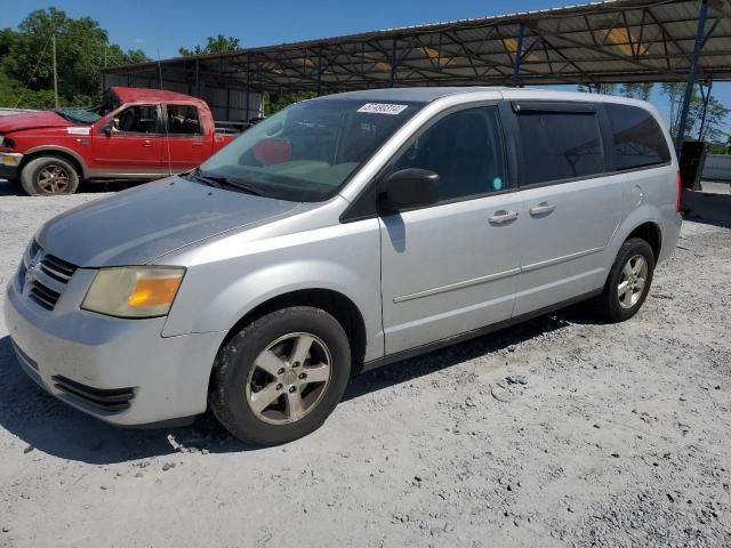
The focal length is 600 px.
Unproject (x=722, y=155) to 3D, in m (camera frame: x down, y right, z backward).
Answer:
(-5.36, 16.19, -27.31)

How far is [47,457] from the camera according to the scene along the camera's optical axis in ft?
9.16

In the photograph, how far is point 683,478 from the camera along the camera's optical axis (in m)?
2.89

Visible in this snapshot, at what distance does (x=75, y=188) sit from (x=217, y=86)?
86.5 feet

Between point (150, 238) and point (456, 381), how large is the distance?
2.07m

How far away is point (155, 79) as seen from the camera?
105ft

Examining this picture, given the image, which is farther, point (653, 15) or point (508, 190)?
point (653, 15)

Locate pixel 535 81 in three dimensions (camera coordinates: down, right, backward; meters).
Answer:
(-6.83, 6.02, -21.38)

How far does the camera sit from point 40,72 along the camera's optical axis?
4691 centimetres

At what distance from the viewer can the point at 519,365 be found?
4105 millimetres

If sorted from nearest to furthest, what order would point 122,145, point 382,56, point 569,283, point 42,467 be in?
1. point 42,467
2. point 569,283
3. point 122,145
4. point 382,56

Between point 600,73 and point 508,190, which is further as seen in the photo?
point 600,73

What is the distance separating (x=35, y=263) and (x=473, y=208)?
233cm

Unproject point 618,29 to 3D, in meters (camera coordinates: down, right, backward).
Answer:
(-6.11, 6.31, -15.02)

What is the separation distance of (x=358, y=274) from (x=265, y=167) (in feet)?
3.30

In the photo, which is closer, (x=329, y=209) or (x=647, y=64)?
(x=329, y=209)

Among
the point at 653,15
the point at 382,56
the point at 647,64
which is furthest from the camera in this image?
the point at 382,56

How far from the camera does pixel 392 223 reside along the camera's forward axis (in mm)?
3137

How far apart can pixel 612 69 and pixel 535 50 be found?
293 centimetres

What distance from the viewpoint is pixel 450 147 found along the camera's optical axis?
3.51m

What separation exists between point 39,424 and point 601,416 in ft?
9.97

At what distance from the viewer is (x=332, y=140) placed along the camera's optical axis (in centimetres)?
354

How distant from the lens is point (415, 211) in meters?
3.25
